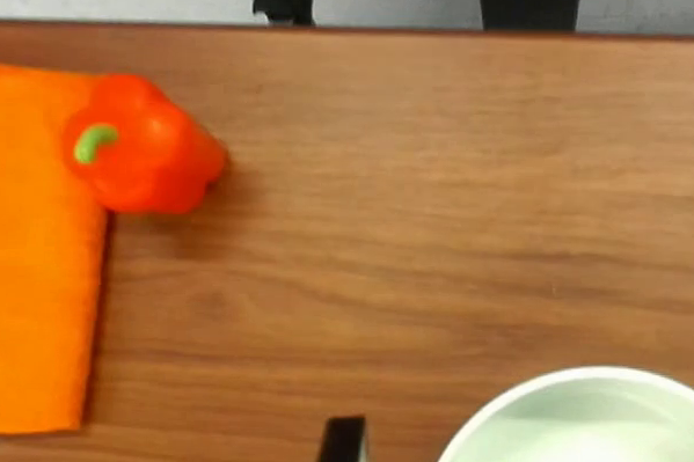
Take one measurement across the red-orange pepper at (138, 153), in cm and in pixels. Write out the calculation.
Real size ≈ 4.6 cm
Opposite edges: (97, 200), (179, 107)
Size in the image = sqrt((179 - 97)^2 + (200 - 107)^2) = 124 px
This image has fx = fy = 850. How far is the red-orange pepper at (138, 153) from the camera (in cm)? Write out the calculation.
Distance = focal length * real size / size in the image = 850 * 4.6 / 124 = 31.5 cm
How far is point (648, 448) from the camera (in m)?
0.347
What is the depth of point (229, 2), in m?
1.161
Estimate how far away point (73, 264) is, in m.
0.358
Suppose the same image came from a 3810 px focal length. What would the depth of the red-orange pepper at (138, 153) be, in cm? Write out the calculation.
Distance = focal length * real size / size in the image = 3810 * 4.6 / 124 = 141.3 cm
